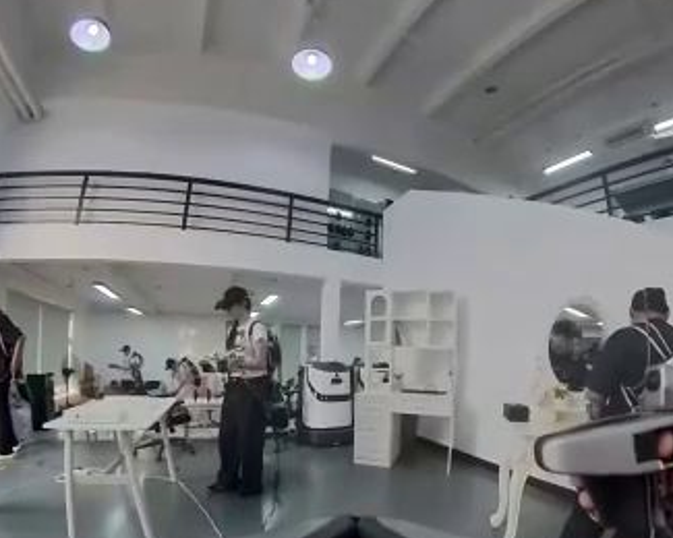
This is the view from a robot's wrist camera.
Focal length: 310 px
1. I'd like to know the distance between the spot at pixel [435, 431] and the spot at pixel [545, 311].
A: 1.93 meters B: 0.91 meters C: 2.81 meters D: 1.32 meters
A
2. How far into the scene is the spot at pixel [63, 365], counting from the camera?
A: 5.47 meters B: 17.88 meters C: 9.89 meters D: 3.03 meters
A
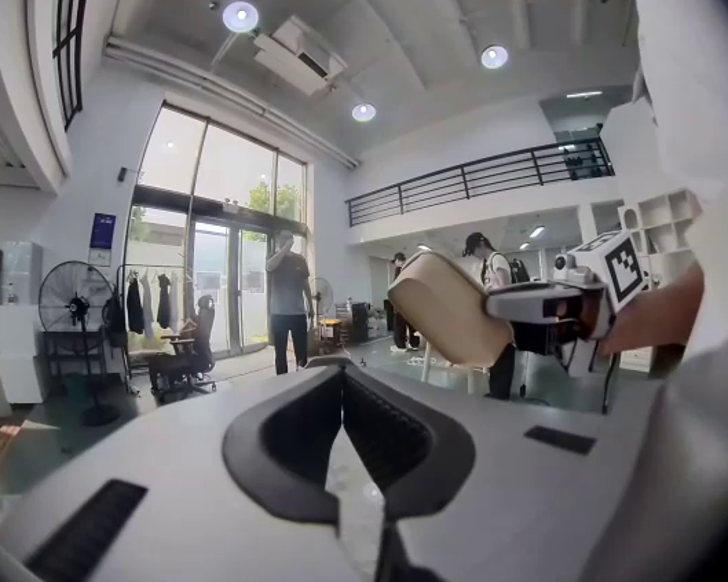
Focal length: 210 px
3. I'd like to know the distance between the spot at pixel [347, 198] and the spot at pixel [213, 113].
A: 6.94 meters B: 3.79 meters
B
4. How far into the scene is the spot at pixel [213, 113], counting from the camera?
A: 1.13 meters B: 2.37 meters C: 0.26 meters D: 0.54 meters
B
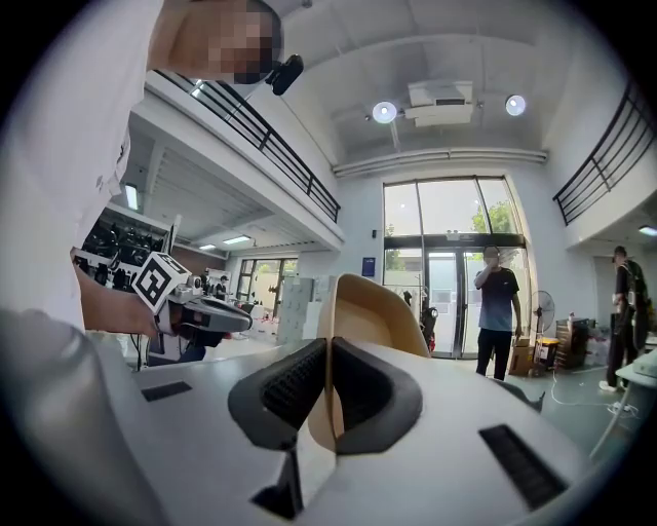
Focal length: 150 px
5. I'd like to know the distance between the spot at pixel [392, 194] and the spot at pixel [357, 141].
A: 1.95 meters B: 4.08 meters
A
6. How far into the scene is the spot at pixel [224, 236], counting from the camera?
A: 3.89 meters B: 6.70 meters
A
